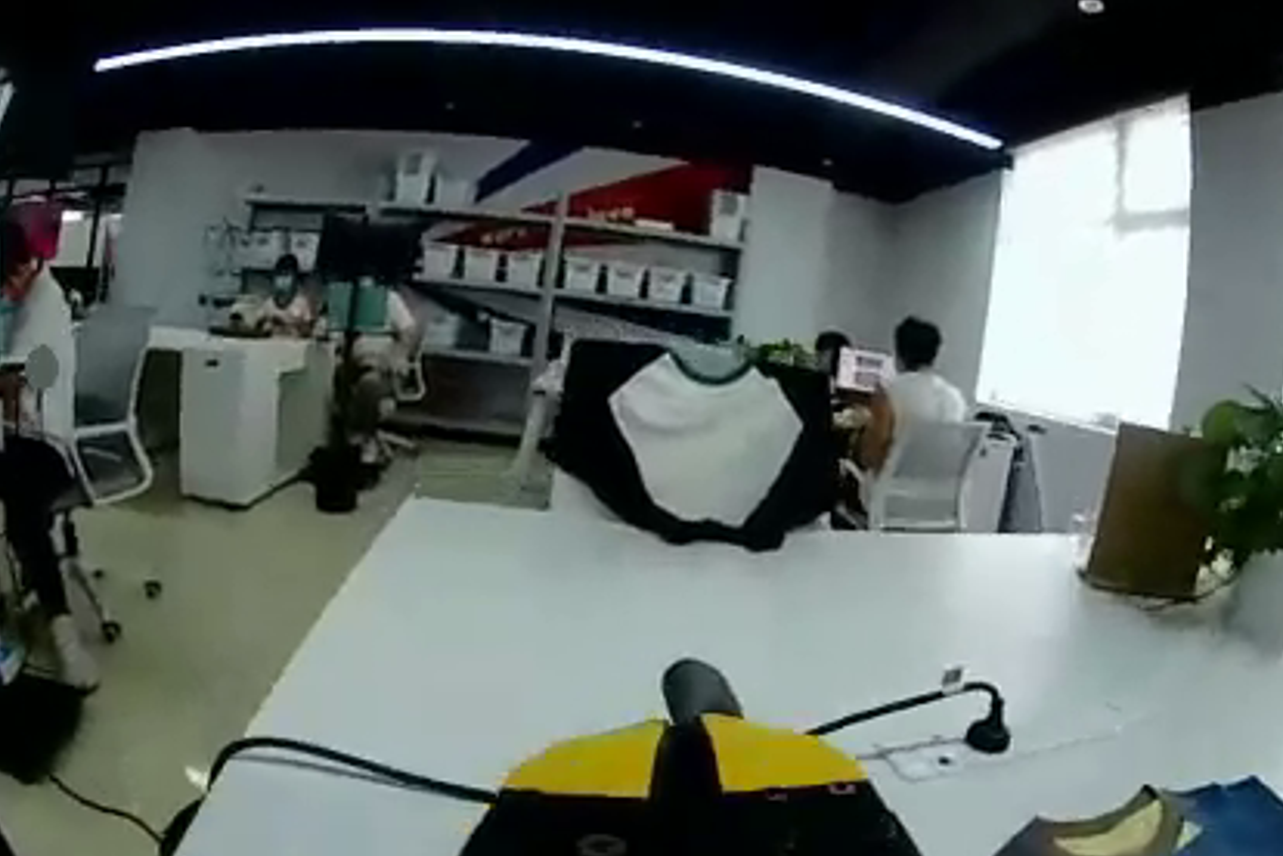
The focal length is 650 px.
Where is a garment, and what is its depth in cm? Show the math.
Location: (701, 460)
Endpoints: (553, 426), (834, 470)
Span in pixels = sqrt((834 - 553)^2 + (470 - 426)^2) = 284 px
Real span ≈ 46.0 cm
Distance = focal length * real span / span in pixels = 650 * 46.0 / 284 = 105.3 cm
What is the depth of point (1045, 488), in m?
3.195
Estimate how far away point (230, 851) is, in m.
0.216
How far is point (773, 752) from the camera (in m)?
0.085
